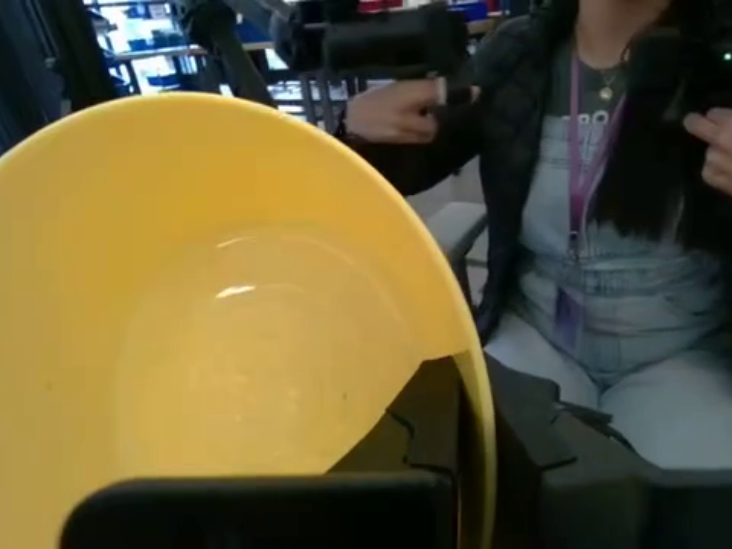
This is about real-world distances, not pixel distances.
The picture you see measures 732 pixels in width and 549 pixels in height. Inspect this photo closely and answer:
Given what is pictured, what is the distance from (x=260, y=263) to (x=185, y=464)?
6.0cm

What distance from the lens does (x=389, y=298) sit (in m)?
0.12

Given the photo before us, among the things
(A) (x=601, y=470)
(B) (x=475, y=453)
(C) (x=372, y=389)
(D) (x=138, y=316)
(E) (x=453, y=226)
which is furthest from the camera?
(E) (x=453, y=226)

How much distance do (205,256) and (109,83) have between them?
0.44 m

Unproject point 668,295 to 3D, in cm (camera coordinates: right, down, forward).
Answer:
(39.6, 2.7, 61.3)

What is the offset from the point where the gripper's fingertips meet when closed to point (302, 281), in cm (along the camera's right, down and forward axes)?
(-3.6, -1.8, 3.0)

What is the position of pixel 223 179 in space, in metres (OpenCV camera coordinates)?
(-0.035, -0.024, 0.126)

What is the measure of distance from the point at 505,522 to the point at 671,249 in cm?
63.1

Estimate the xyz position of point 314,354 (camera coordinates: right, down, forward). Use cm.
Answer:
(-1.4, 2.2, 13.6)

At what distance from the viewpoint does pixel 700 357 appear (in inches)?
24.83

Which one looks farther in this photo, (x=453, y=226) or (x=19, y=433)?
(x=453, y=226)

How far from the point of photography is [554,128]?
60.6 cm

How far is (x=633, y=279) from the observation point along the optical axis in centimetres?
61.7

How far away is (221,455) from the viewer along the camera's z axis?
140mm

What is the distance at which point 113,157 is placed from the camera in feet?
0.40

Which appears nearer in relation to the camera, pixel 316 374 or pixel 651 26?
pixel 316 374

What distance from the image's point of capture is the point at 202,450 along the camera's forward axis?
0.464 feet

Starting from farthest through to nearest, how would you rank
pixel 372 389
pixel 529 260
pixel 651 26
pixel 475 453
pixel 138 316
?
pixel 529 260, pixel 651 26, pixel 138 316, pixel 372 389, pixel 475 453

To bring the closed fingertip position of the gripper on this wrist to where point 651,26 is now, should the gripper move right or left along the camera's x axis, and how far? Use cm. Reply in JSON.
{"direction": "right", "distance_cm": 28.8}

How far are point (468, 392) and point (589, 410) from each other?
32.3 centimetres

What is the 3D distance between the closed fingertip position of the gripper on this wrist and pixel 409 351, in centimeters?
1.4

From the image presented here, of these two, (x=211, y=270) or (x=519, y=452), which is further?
(x=211, y=270)

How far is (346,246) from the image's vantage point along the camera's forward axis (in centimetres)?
12.7

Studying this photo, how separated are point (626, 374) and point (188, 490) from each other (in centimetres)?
75.0

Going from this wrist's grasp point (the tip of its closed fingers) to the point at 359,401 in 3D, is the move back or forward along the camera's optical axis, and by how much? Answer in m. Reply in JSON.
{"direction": "forward", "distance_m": 0.020}

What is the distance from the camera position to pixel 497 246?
72.1 centimetres

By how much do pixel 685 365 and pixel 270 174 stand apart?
69.8 cm
